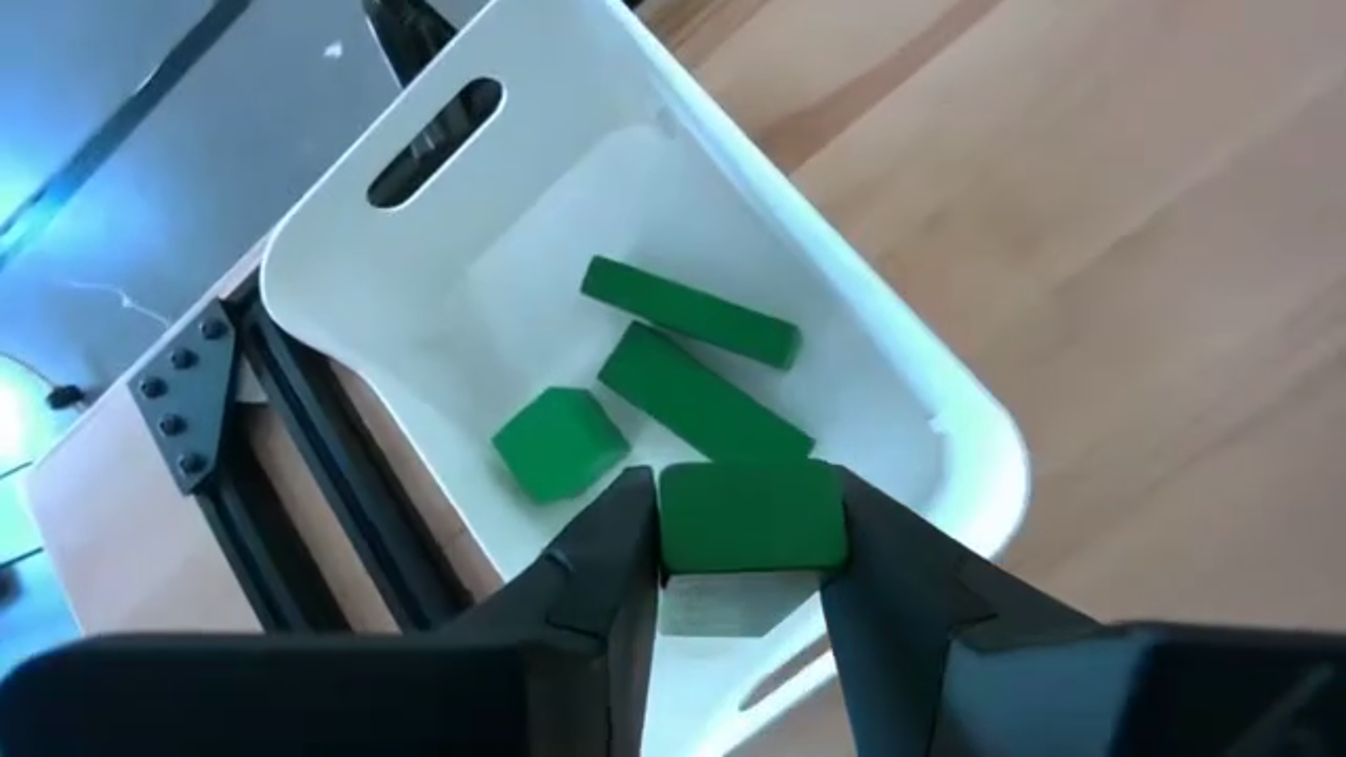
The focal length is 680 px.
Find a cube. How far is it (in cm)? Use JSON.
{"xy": [560, 446], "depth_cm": 22.8}
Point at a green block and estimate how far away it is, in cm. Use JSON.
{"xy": [751, 522], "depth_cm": 8.8}
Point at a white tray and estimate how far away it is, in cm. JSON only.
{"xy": [924, 430], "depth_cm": 22.7}
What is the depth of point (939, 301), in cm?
23.2
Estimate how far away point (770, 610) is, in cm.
11.0
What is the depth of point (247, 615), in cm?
28.9
